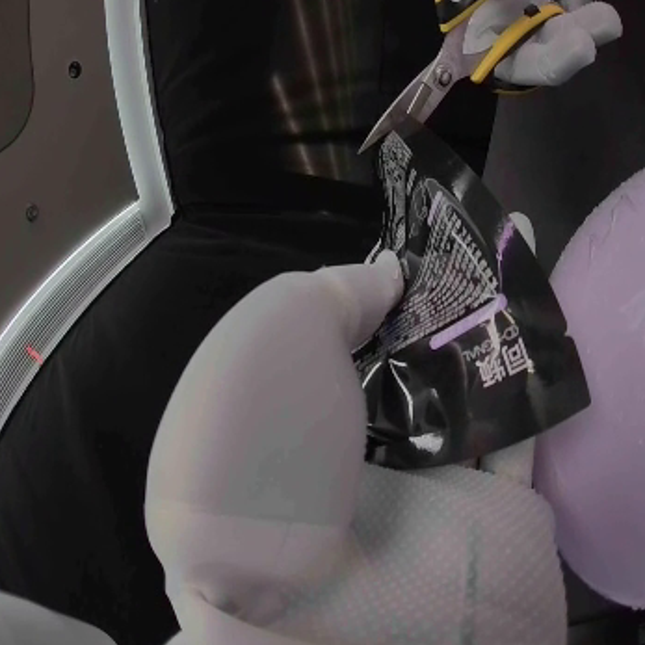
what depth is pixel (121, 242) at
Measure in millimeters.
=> 1120 mm
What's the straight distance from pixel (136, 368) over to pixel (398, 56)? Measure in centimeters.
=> 141.2 cm
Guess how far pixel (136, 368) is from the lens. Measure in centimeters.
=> 76.4 cm
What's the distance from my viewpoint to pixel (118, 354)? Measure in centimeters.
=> 80.2 cm
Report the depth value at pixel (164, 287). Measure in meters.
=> 1.052 m
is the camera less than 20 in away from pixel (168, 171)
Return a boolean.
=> false
